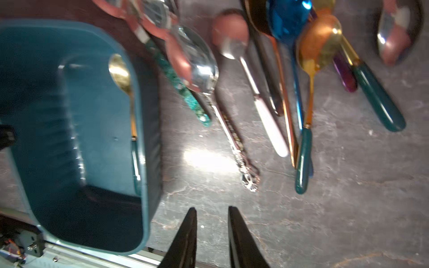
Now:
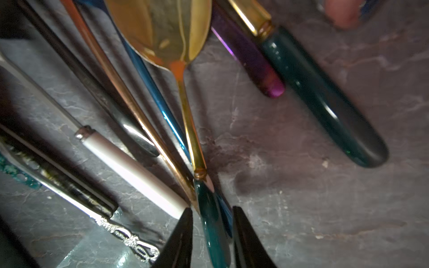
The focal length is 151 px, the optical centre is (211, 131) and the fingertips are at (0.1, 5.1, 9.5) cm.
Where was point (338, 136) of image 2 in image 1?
[380, 114]
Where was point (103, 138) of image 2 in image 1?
[265, 101]
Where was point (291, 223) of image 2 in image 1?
[344, 170]
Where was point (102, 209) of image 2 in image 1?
[238, 143]
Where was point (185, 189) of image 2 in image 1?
[290, 138]
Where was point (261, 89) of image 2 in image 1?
[345, 88]
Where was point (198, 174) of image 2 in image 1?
[307, 124]
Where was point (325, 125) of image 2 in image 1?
[375, 108]
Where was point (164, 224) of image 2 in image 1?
[264, 163]
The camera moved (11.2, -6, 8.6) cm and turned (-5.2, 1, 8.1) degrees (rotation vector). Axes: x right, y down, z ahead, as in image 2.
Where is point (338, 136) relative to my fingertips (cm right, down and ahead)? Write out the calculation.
Same point in image 1: (380, 114)
Lens distortion: small
Without the rotation = (380, 114) rotated by (5.2, -1, -8.1) degrees = (373, 77)
Disparity in y = 77 - 136 = -59 px
Pixels from centre = 77 - 131 = -54 px
Depth = (focal length * move down - pixels from centre * move ahead) / disparity = (151 * (-6) - (-54) * 8.6) / (-59) = (-906 - (-464.4)) / (-59) = -441.6 / (-59) = 7.5 cm
Right of the camera = (x - centre x) * depth / focal length = (338 - 211) * 7.5 / 151 = 6.3 cm
Down from the camera = (y - centre y) * depth / focal length = (136 - 131) * 7.5 / 151 = 0.2 cm
Offset = (right, down, depth) - fingertips = (6.3, 0.2, 7.5) - (0.1, 5.1, 9.5) = (6.2, -4.9, -2.0) cm
Between the fingers? no
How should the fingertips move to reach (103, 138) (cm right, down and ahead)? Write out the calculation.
Same point in image 1: (265, 101)
Lens distortion: small
Without the rotation = (265, 101) rotated by (5.2, -1, -8.1) degrees = (258, 79)
Disparity in x = 258 - 103 = 155 px
Pixels from centre = 258 - 211 = 47 px
Depth = (focal length * move right - pixels from centre * move ahead) / disparity = (151 * 11.2 - 47 * 8.6) / 155 = (1691.2 - 404.2) / 155 = 1287 / 155 = 8.3 cm
Right of the camera = (x - centre x) * depth / focal length = (103 - 211) * 8.3 / 151 = -5.9 cm
Down from the camera = (y - centre y) * depth / focal length = (138 - 131) * 8.3 / 151 = 0.4 cm
Offset = (right, down, depth) - fingertips = (-5.9, 0.4, 8.3) - (0.1, 5.1, 9.5) = (-6.0, -4.7, -1.2) cm
Between the fingers? no
